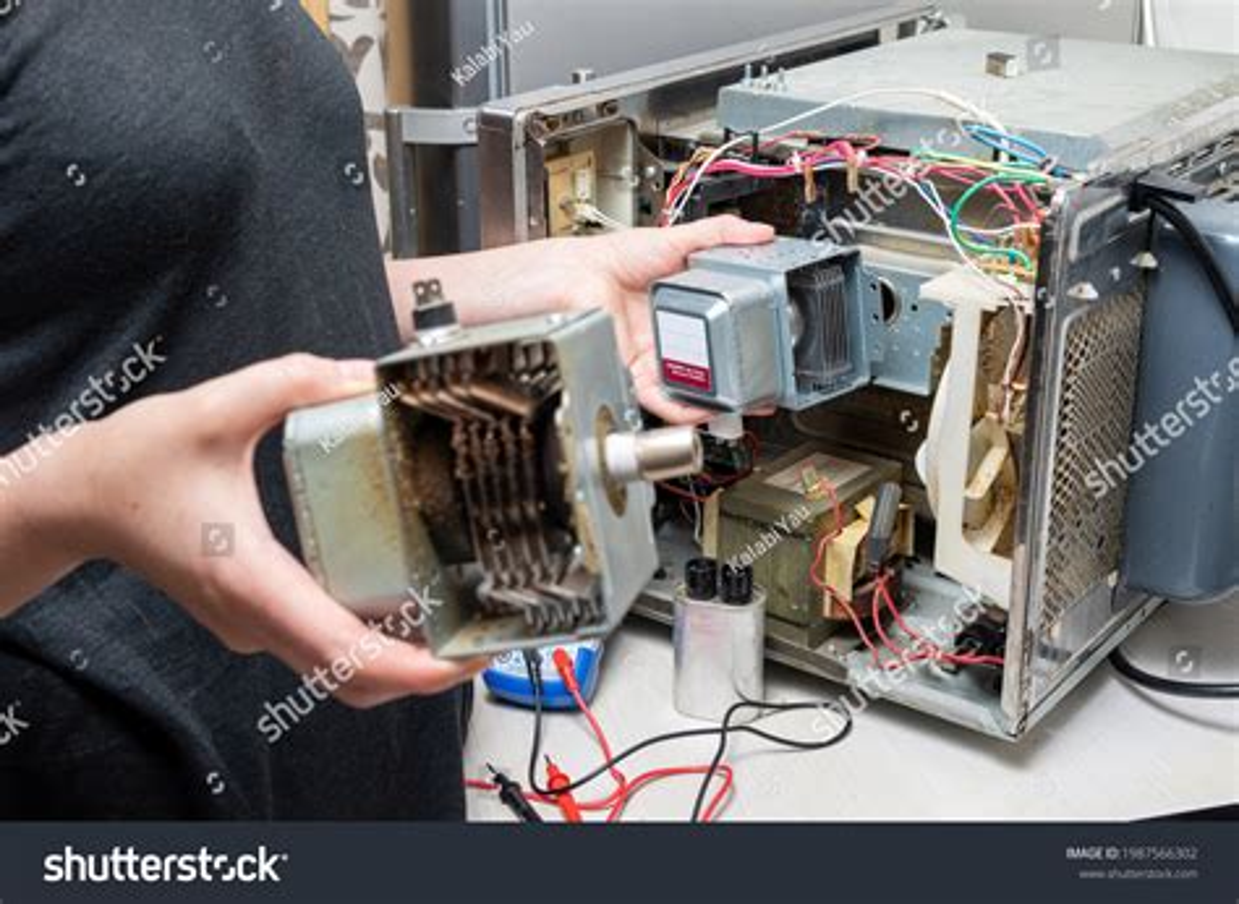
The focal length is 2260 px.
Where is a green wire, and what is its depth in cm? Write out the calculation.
Position in the image: (971, 194)
Edges: (981, 252), (1007, 173)
Size in the image = √((1007 - 981)² + (252 - 173)²) = 83 px
Actual size ≈ 3.4 cm
Distance from the camera = focal length · actual size / size in the image = 2260 · 3.4 / 83 = 92.6 cm
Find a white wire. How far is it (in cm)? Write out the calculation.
Position in the image: (816, 113)
Edges: (675, 202), (976, 105)
Size in the image = √((976 - 675)² + (202 - 105)²) = 316 px
Actual size ≈ 14.0 cm
Distance from the camera = focal length · actual size / size in the image = 2260 · 14.0 / 316 = 100.1 cm
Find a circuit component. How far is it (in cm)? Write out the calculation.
Position in the image: (490, 487)
Edges: (301, 523), (699, 445)
Size in the image = √((699 - 301)² + (523 - 445)²) = 406 px
Actual size ≈ 12.0 cm
Distance from the camera = focal length · actual size / size in the image = 2260 · 12.0 / 406 = 66.8 cm
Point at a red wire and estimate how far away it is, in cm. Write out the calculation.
Position in the image: (620, 777)
Edges: (466, 779), (733, 790)
Size in the image = √((733 - 466)² + (790 - 779)²) = 267 px
Actual size ≈ 11.1 cm
Distance from the camera = focal length · actual size / size in the image = 2260 · 11.1 / 267 = 94.0 cm
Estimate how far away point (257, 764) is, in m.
0.798
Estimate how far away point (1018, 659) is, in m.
0.946
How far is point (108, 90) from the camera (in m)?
0.739
